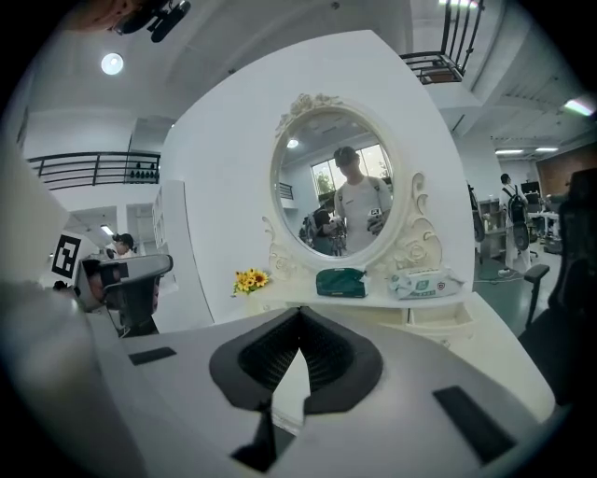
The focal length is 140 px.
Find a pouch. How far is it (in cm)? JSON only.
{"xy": [340, 281], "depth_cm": 40.4}
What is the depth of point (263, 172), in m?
0.611
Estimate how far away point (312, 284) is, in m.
0.546
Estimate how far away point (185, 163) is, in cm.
122.0
